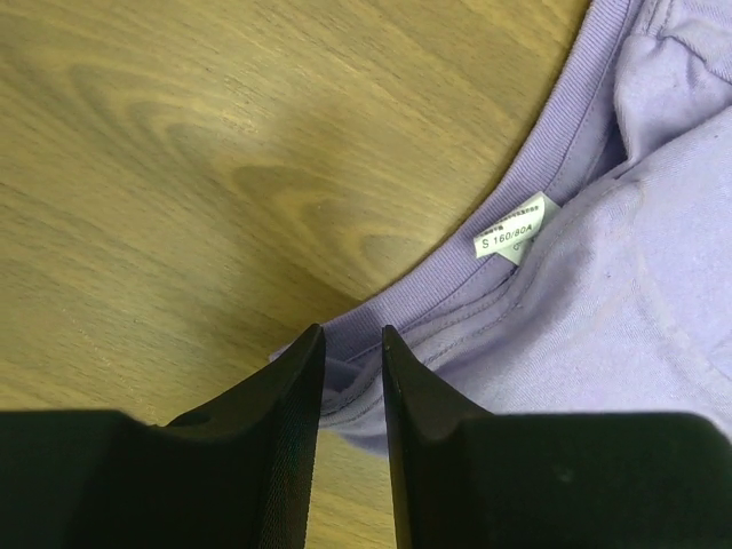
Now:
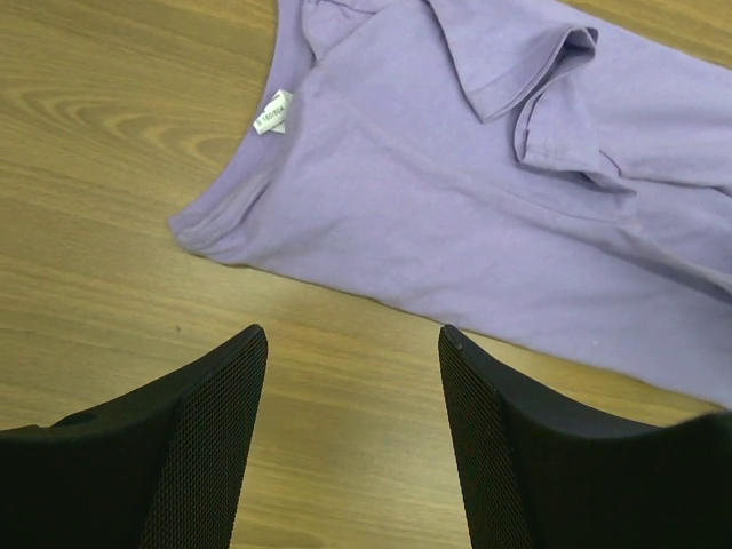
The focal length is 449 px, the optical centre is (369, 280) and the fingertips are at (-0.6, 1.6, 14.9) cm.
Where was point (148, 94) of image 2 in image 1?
[303, 126]
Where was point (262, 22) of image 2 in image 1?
[541, 39]
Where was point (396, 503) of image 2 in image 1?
out of view
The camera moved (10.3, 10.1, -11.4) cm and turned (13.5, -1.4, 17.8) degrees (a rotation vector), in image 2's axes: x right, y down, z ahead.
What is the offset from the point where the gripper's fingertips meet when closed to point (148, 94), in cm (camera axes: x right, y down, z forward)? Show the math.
In image 1: (303, 126)
Lens distortion: small
Corrected for the turn = (303, 126) rotated by (-13.5, 1.4, -17.8) degrees = (291, 260)
Parallax in y = 260 - 94 = 166 px
Pixels from centre = 260 - 280 = -20 px
Depth = (focal length * move down - pixels from centre * move ahead) / parallax = (449 * 10.1 - (-20) * (-11.4)) / 166 = (4534.9 - 228) / 166 = 4306.9 / 166 = 25.9 cm
Right of the camera ~ -12.9 cm
Down from the camera ~ -10.9 cm
Offset = (right, down, depth) - fingertips = (-12.9, -10.9, 25.9) - (-0.6, 1.6, 14.9) = (-12.3, -12.5, 11.0) cm
Is that point where the fingertips would close? no
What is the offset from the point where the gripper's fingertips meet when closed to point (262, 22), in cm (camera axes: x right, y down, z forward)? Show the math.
In image 1: (541, 39)
Lens distortion: small
Corrected for the turn = (541, 39) rotated by (-13.5, 1.4, -17.8) degrees = (476, 122)
Parallax in x = 476 - 262 = 214 px
Pixels from centre = 476 - 369 = 107 px
Depth = (focal length * move right - pixels from centre * move ahead) / parallax = (449 * 10.3 - 107 * (-11.4)) / 214 = (4624.7 - (-1219.8)) / 214 = 5844.5 / 214 = 27.3 cm
Right of the camera ~ -6.6 cm
Down from the camera ~ -15.9 cm
Offset = (right, down, depth) - fingertips = (-6.6, -15.9, 27.3) - (-0.6, 1.6, 14.9) = (-6.0, -17.5, 12.4) cm
Is that point where the fingertips would close? no
